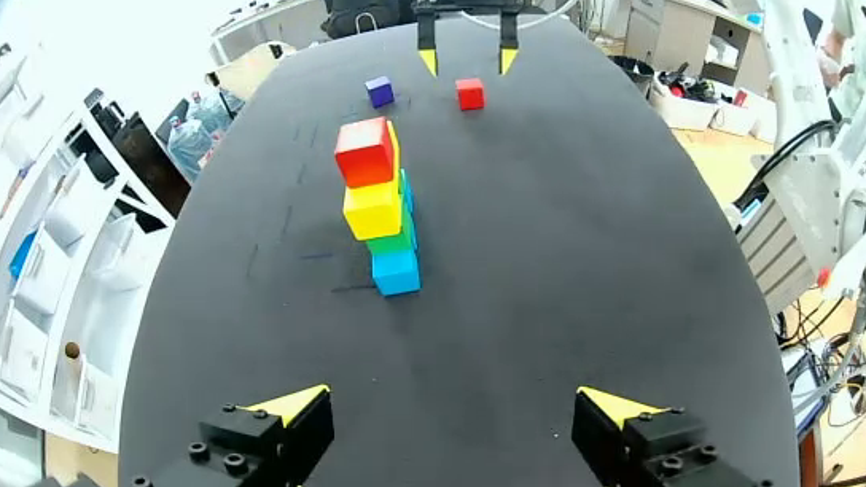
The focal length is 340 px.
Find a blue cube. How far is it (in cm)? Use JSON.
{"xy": [395, 269], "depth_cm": 24.0}
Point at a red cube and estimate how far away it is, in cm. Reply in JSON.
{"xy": [363, 151], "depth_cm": 18.1}
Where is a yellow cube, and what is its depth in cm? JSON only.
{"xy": [374, 210], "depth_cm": 19.7}
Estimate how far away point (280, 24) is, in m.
2.215
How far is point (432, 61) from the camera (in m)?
0.353
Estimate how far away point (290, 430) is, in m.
0.073
